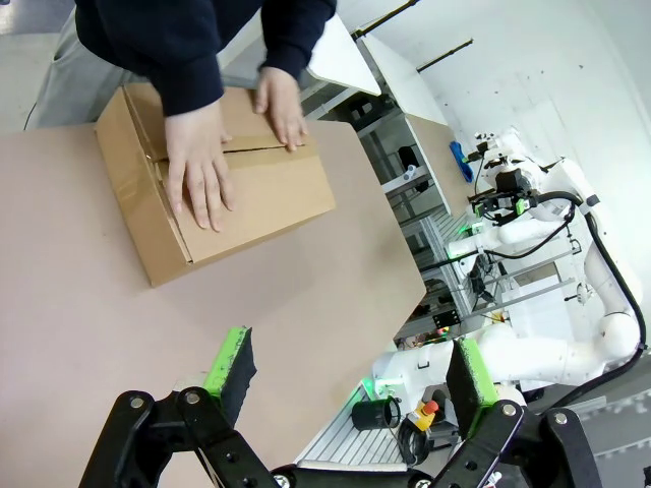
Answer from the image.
Prompt: How much distance separates the camera from the box near <255, 203>? In inches, please. A rough figure will do.
Response: 20 in

Prompt: Tell me the distance from the viewpoint to the surface at <435, 226>. In inches, please. A rough figure will do.
Response: 74 in

Prompt: Who is nearer to the camera, the surface at <90, 270> or the surface at <359, 201>?
Response: The surface at <90, 270>

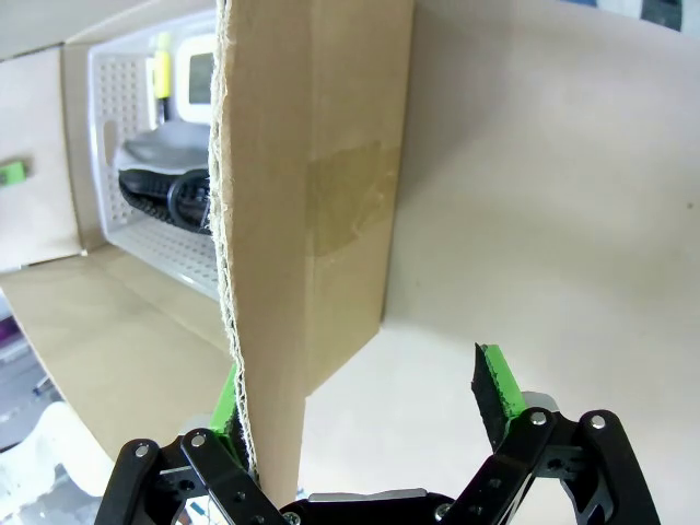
Prompt: How much distance separates the camera from the surface at <133, 347>? In inches, please. A rough figure will do.
Response: 10 in

Prompt: Tell me the distance from the viewpoint to the surface at <35, 153>. In inches, please. A rough figure will do.
Response: 13 in

Prompt: Who is nearer to the camera, the surface at <321, 342> or the surface at <68, 76>?
Response: The surface at <321, 342>

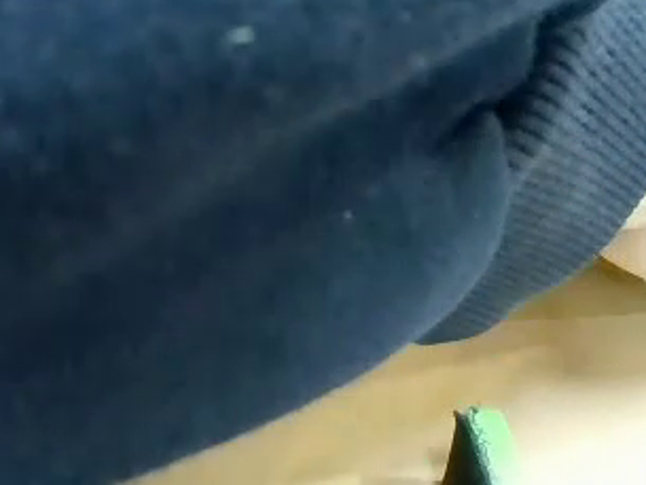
Prompt: How much distance separates the camera from the surface at <420, 352>? In inches, please. A rough figure will do.
Response: 13 in

Prompt: Tell me the distance from the viewpoint to the surface at <395, 386>. In inches, please. A rough figure will do.
Response: 12 in

Prompt: Who is nearer to the camera, the surface at <619, 297> or the surface at <577, 479>?
Response: The surface at <577, 479>

